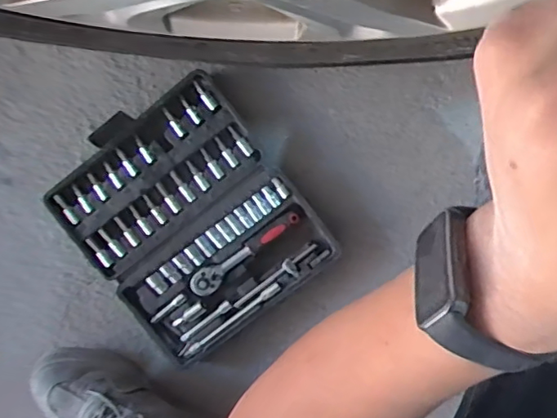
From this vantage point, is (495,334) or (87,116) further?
(87,116)

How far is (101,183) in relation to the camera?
0.585m

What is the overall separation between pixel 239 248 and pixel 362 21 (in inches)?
10.26

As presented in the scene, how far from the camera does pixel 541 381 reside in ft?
1.091

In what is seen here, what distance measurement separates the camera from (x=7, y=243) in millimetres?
629

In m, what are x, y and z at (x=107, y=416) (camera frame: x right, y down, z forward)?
(-0.171, 0.208, 0.586)

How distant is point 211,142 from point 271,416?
0.352 meters

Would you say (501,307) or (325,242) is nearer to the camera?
(501,307)

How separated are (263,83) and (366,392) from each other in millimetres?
408

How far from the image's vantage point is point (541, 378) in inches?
13.11

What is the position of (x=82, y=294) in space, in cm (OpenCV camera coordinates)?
(-21.1, 9.2, 63.3)

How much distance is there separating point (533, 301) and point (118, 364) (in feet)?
1.783

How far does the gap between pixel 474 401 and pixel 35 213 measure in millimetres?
457

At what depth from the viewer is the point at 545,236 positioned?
0.148 m

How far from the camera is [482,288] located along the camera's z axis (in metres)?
0.195

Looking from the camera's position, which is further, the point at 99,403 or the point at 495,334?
the point at 99,403

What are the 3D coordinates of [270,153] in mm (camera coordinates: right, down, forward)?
(-8, -56, 595)

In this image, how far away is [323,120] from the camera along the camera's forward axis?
23.58 inches

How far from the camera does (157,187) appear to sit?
0.599 m

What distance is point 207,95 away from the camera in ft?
1.914
